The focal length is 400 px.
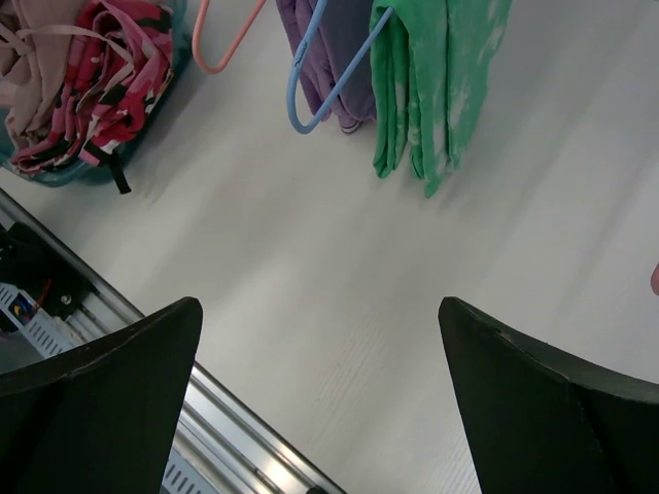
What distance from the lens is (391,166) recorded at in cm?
40.8

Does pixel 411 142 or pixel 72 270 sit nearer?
pixel 411 142

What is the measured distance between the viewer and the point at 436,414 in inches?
16.96

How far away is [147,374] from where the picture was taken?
0.10 meters

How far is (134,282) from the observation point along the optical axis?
22.33 inches

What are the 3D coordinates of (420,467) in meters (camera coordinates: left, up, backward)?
(-0.096, -0.228, -0.420)

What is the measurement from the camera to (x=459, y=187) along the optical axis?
1.620 ft

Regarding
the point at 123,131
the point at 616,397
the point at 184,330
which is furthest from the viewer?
the point at 123,131

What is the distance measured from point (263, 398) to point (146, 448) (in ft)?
1.30

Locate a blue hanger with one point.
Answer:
[337, 86]

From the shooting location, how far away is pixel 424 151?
0.36 metres

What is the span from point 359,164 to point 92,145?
35.9cm

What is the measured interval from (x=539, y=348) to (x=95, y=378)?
99 millimetres

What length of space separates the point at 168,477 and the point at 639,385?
0.53m

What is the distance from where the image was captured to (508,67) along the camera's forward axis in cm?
52.3

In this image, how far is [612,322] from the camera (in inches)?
16.35

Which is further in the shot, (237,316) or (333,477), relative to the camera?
(237,316)

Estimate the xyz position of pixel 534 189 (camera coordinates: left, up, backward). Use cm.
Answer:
(-24.2, 7.1, -47.2)
